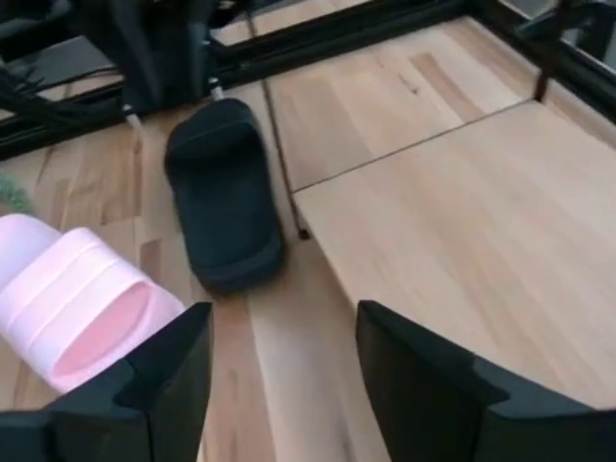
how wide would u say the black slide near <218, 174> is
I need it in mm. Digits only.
80
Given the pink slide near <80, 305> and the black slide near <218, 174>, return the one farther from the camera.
black slide
